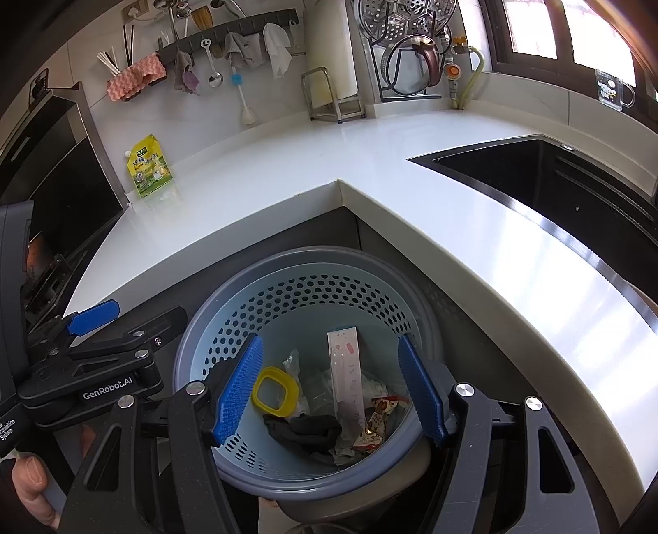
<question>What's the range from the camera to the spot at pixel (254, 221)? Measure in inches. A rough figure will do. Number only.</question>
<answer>11</answer>
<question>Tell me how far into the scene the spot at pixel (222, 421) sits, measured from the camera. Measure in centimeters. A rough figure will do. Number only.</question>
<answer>6</answer>
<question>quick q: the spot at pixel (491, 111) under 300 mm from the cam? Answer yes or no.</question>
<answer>no</answer>
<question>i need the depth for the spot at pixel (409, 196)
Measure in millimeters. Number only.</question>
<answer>218</answer>
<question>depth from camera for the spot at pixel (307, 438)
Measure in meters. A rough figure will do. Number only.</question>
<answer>0.30</answer>
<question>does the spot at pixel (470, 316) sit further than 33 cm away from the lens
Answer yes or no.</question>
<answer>no</answer>
